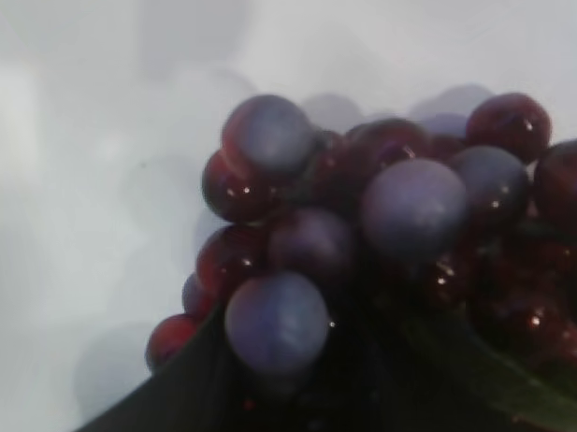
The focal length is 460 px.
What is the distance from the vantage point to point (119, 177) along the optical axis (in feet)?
0.463

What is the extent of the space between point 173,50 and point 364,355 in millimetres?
98

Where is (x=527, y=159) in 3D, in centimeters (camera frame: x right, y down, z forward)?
(4.9, -1.2, 9.5)

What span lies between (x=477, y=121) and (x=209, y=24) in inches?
3.03

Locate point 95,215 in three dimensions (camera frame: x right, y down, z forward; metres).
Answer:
(-0.060, 0.000, 0.145)

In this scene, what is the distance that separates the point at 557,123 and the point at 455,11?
0.040 meters

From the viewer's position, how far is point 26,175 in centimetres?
14.5

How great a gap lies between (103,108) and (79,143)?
0.014 m

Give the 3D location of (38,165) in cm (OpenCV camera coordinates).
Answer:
(-7.8, -1.6, 14.4)

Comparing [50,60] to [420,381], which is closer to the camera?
[420,381]

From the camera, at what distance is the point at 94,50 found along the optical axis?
134mm

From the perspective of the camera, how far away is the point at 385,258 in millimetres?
81

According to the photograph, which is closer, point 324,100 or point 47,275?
point 324,100

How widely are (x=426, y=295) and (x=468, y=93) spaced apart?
0.066m

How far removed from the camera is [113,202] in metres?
0.143

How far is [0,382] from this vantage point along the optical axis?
162 mm

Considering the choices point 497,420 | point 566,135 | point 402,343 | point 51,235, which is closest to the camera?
point 497,420

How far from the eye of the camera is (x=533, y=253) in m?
0.081

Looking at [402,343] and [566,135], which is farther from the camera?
[566,135]

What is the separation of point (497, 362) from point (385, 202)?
0.113 ft

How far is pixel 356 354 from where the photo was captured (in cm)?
9.3

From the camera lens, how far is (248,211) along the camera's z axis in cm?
10.2

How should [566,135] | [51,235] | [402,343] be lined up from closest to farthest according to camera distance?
[402,343], [566,135], [51,235]
